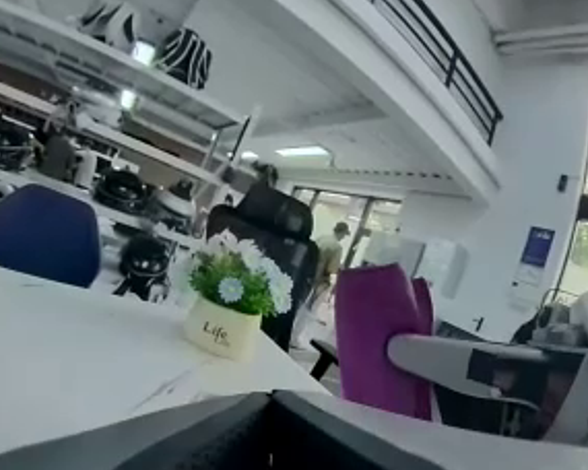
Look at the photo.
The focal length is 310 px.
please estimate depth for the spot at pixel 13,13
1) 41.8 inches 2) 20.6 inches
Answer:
1
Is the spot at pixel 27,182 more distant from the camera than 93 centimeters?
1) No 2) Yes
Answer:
2
